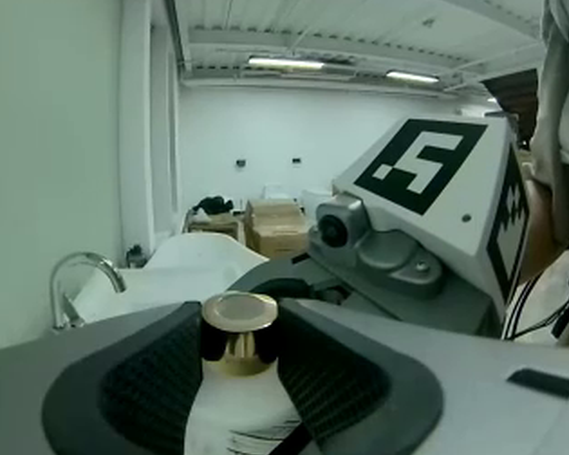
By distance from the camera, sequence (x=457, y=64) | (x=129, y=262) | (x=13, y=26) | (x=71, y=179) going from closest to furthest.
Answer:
(x=13, y=26)
(x=71, y=179)
(x=129, y=262)
(x=457, y=64)

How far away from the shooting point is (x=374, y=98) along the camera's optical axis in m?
5.724

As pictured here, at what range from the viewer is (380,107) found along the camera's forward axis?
582.4 centimetres

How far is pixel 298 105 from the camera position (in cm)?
521.6

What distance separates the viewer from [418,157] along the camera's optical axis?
0.139 metres

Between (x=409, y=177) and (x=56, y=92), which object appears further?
(x=56, y=92)

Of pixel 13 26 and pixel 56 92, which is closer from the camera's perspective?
pixel 13 26

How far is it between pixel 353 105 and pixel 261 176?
2614 millimetres

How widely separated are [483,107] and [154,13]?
8.286 meters

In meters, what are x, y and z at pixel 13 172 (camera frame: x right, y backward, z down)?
(-0.698, -0.489, -0.111)

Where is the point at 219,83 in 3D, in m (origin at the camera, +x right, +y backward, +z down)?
(-1.130, -4.322, -2.572)

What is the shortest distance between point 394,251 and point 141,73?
72.20 inches

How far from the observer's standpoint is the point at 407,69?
15.071ft

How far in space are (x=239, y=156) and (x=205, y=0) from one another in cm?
312.0

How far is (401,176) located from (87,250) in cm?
128.9

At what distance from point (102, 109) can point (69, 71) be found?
0.414 meters

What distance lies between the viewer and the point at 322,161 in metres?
5.719

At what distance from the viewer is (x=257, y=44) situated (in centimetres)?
315.8

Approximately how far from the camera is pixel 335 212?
0.145m

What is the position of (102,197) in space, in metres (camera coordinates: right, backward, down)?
(-0.937, -1.208, -0.125)

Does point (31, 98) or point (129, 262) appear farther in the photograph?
point (129, 262)

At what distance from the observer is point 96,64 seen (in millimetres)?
968

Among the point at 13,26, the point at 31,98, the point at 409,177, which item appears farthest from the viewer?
the point at 31,98
